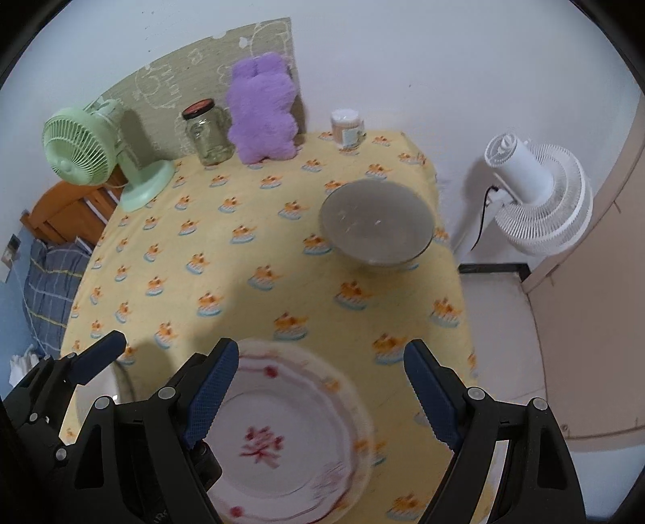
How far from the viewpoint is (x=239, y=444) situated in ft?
0.640

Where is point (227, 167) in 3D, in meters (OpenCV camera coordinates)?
(-0.192, -0.225, 0.452)

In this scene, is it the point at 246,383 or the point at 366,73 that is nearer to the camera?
the point at 246,383

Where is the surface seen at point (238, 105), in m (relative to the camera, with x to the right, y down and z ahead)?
(-0.148, -0.309, 0.354)

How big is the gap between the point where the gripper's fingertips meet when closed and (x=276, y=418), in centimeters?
13.3

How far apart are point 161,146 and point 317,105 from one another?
411mm

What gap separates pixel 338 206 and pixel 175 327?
26.4 cm

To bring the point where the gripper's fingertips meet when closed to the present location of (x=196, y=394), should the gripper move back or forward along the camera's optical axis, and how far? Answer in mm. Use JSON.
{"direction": "back", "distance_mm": 58}

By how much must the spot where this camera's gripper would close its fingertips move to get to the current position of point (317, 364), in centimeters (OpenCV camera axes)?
(-0.4, 4.4, 8.7)

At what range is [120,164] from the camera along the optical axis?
1.239ft

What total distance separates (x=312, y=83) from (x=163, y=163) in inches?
15.79

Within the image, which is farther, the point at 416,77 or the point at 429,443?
the point at 416,77

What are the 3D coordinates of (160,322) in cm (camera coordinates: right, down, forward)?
(-22.8, 6.5, 29.7)

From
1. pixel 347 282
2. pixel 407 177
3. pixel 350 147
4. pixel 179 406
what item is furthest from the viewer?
pixel 350 147

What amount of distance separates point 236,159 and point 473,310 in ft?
3.584

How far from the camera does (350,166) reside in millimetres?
408

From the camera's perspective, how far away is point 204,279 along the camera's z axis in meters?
0.323

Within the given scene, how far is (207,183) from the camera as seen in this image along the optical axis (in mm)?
434

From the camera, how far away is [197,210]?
0.398 meters

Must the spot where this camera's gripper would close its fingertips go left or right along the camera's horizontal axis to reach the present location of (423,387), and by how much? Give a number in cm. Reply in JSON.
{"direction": "right", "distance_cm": 4.1}

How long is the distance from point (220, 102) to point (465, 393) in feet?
1.975

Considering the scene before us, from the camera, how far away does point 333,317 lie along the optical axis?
0.280m

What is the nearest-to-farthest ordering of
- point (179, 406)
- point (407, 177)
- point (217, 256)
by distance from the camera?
point (179, 406), point (217, 256), point (407, 177)

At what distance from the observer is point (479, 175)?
21.88 inches

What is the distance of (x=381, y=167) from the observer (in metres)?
0.398

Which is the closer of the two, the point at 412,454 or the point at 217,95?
the point at 412,454

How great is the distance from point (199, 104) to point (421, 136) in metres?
0.493
